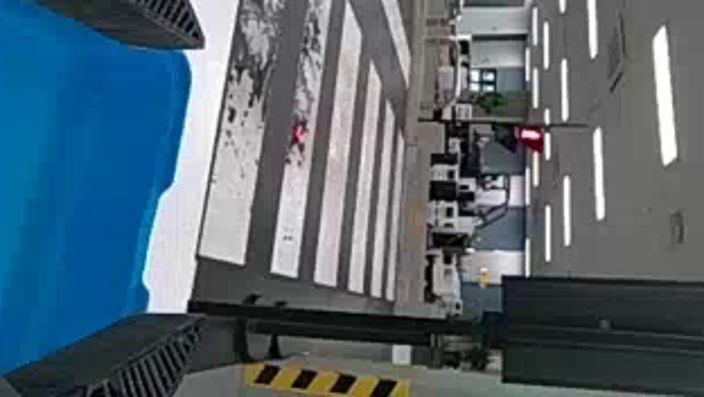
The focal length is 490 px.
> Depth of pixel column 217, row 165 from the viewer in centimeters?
213 cm
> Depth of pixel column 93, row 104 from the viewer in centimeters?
42 cm
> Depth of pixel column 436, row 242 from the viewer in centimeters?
727 cm
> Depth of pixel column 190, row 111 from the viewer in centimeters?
58 cm
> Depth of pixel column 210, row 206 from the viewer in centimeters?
210 cm
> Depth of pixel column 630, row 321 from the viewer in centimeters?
148 cm
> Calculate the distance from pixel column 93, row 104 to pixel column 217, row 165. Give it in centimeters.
175 cm
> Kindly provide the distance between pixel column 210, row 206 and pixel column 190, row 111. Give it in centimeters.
157 cm
